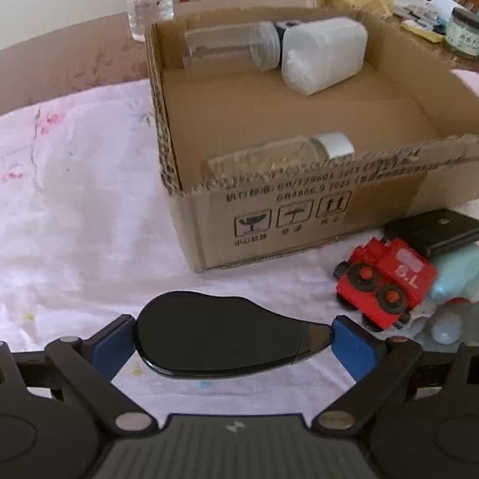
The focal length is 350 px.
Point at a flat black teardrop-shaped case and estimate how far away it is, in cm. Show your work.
Pixel: (220, 337)
Edge pixels: (133, 332), (331, 340)
Span in the image = sqrt((331 - 133)**2 + (340 - 332)**2) = 198 px
Real span ~ 8.0 cm
Distance = focal length * real span / span in the image = 350 * 8.0 / 198 = 14.1 cm
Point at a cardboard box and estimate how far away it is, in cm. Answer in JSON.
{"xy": [331, 223], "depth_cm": 20.6}
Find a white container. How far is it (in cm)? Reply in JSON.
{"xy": [324, 52], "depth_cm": 26.4}
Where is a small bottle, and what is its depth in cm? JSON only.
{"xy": [284, 153], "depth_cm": 19.8}
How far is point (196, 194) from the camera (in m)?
0.15
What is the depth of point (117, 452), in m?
0.05
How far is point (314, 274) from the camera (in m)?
0.21
